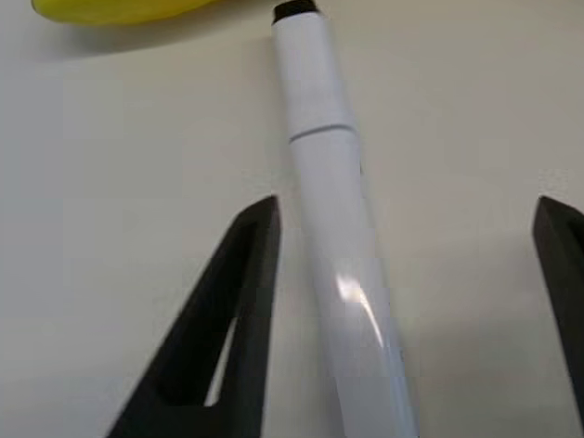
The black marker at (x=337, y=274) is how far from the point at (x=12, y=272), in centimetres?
9.3
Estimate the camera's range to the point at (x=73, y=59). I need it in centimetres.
18.6
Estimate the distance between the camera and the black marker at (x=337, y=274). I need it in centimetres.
14.2
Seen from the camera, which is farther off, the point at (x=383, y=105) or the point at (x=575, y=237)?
point at (x=383, y=105)
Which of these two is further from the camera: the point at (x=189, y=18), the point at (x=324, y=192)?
point at (x=189, y=18)
